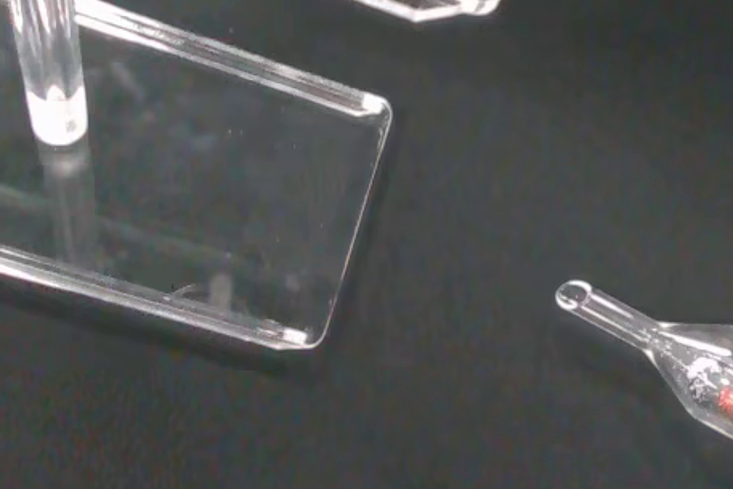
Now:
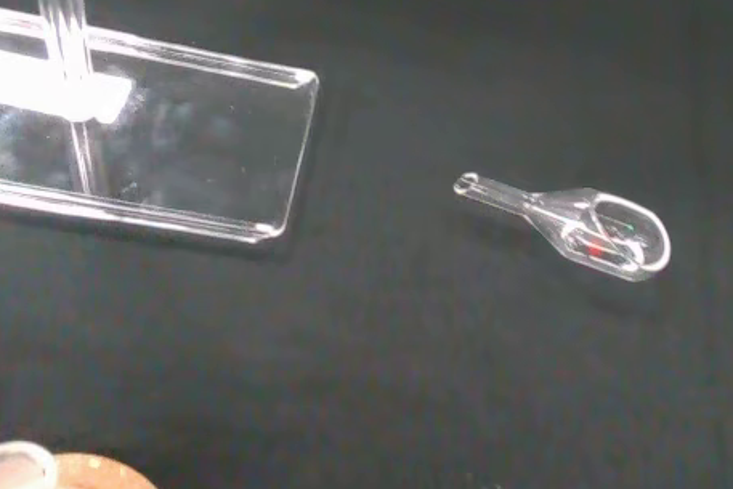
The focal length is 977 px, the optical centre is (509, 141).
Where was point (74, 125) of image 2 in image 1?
[51, 150]
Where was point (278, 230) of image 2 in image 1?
[315, 341]
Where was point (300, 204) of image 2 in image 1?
[348, 296]
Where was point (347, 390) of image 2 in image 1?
out of view
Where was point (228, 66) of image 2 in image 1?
[272, 75]
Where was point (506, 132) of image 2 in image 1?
[627, 209]
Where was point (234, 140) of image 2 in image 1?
[270, 190]
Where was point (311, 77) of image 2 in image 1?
[382, 106]
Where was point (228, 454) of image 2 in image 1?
out of view
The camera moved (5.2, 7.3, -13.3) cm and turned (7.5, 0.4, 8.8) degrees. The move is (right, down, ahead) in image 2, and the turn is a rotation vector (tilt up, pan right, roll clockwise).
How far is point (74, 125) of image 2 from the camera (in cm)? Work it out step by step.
In image 1: (51, 150)
Lens distortion: small
Without the rotation = (51, 150) rotated by (-7.5, -0.4, -8.8) degrees = (53, 351)
Disparity in y = 351 - 125 = 226 px
Pixels from centre = 351 - 141 = 210 px
Depth = (focal length * move down - pixels from centre * move ahead) / disparity = (977 * 7.3 - 210 * (-13.3)) / 226 = (7132.1 - (-2793)) / 226 = 9925.1 / 226 = 43.9 cm
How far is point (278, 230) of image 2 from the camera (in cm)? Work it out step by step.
In image 1: (315, 341)
Lens distortion: small
Without the rotation = (315, 341) rotated by (-7.5, -0.4, -8.8) degrees = (345, 508)
Disparity in y = 508 - 230 = 278 px
Pixels from centre = 508 - 141 = 367 px
Depth = (focal length * move down - pixels from centre * move ahead) / disparity = (977 * 7.3 - 367 * (-13.3)) / 278 = (7132.1 - (-4881.1)) / 278 = 12013.2 / 278 = 43.2 cm
